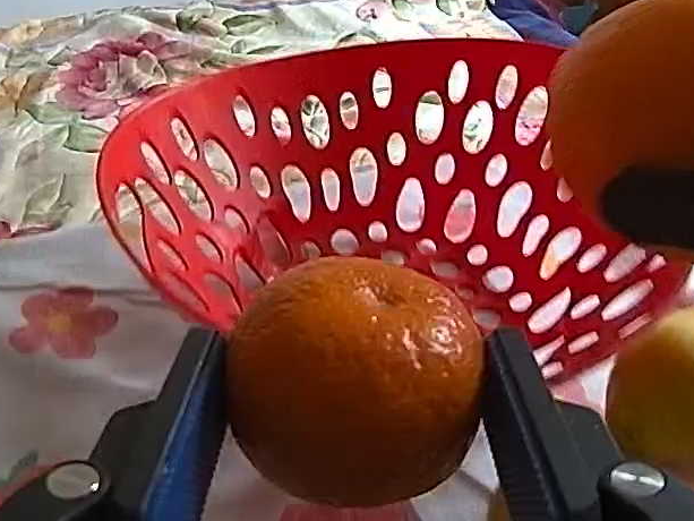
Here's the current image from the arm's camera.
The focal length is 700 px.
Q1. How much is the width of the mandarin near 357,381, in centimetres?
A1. 4.1

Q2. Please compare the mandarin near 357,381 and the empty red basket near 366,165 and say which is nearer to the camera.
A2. mandarin

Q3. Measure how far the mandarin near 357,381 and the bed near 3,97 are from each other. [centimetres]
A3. 110.1

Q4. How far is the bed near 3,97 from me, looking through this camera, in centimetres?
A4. 102.6

